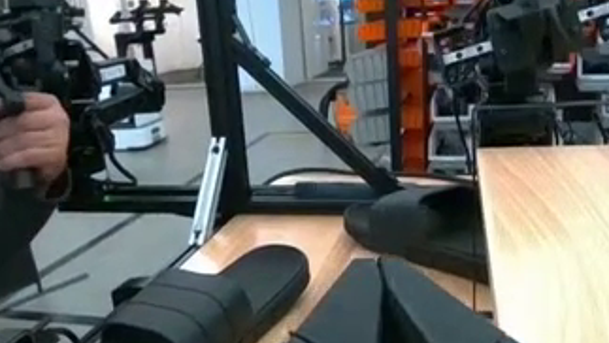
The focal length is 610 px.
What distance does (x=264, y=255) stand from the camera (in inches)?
23.88

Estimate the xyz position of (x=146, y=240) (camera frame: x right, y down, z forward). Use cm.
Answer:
(-85.0, 37.1, 328.5)

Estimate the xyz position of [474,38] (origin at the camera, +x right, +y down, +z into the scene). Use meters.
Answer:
(0.164, -0.128, 0.584)

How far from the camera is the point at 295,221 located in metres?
0.779

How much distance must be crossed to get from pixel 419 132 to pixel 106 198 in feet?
6.054

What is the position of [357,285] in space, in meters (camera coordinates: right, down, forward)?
(0.008, 0.017, 0.090)

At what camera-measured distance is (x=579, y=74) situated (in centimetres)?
202.6

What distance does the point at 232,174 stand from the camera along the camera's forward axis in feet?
2.660

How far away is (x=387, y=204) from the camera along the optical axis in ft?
2.194

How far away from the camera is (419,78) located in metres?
2.517

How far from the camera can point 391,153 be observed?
2.657 meters

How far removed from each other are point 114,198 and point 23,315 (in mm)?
1932

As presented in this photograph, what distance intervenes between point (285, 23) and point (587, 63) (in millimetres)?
3123

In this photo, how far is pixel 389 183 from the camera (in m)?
0.784

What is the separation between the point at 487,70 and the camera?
58.1 centimetres
